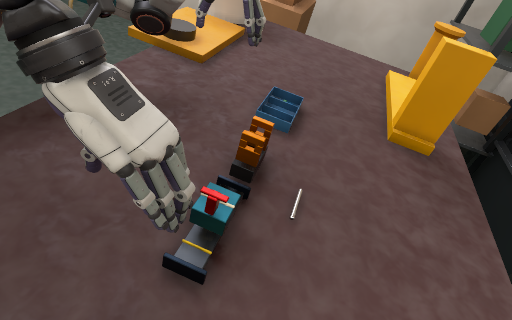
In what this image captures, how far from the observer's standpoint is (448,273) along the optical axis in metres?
0.627

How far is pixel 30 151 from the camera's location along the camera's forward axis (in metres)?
0.601

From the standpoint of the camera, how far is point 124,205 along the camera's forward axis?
56.0cm

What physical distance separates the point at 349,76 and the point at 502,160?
1.525 meters

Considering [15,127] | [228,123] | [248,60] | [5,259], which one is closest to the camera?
[5,259]

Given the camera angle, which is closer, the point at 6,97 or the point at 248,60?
the point at 248,60

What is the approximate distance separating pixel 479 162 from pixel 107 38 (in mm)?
3266

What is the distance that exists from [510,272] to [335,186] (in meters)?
1.593

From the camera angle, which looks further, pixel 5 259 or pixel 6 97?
pixel 6 97

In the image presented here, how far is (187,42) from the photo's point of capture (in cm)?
110.5

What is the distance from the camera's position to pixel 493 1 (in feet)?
9.935

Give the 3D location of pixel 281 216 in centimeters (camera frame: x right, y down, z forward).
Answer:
(5.0, 11.1, 63.2)

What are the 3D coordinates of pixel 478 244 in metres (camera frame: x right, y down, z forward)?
(0.496, 0.188, 0.716)

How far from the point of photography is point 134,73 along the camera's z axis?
36.03 inches

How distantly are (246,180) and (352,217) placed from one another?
23.8 centimetres

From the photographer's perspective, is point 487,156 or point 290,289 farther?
point 487,156

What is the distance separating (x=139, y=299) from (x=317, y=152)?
1.806 feet

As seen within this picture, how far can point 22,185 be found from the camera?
54.0 centimetres

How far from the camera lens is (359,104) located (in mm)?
1139

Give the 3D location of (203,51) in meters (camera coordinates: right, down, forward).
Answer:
(-0.176, -0.365, 1.080)

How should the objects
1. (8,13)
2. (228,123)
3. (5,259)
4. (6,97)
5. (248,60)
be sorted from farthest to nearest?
1. (6,97)
2. (248,60)
3. (228,123)
4. (5,259)
5. (8,13)

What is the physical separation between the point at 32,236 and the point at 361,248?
1.829 feet

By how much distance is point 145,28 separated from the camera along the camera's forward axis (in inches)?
31.60
